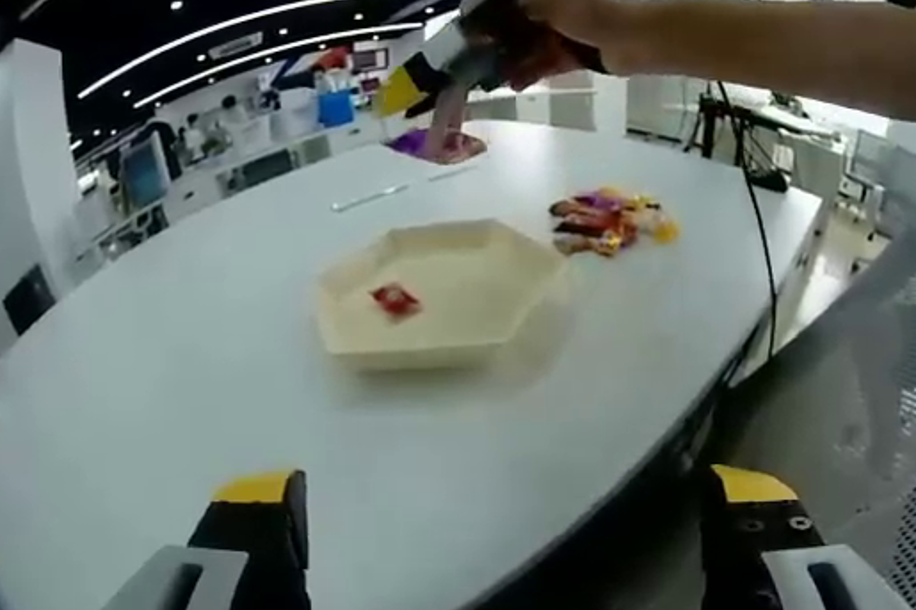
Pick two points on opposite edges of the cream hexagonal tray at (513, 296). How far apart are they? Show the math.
True size ≈ 21.9 cm
Edges: (317, 303), (564, 287)
Apparent size = √((564 - 317)² + (303 - 287)²) = 248 px
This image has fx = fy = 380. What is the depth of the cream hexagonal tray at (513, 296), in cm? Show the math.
Distance = focal length · true size / apparent size = 380 · 21.9 / 248 = 33.6 cm
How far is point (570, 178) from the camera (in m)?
0.59
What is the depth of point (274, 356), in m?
0.28
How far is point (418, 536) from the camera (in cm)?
16.1
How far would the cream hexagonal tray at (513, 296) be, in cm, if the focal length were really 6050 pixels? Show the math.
Distance = focal length · true size / apparent size = 6050 · 21.9 / 248 = 534.3 cm
